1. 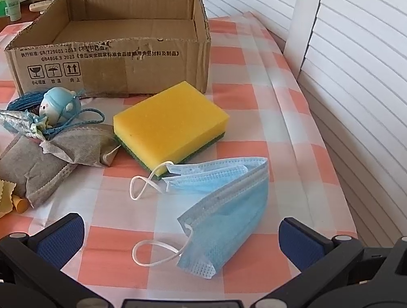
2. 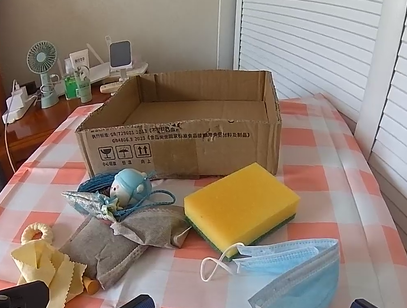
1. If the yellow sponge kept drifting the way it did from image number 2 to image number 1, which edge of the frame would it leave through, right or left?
left
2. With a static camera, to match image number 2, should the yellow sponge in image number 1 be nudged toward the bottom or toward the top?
toward the bottom
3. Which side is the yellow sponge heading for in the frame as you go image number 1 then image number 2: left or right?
right
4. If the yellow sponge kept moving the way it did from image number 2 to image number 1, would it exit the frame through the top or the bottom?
the top
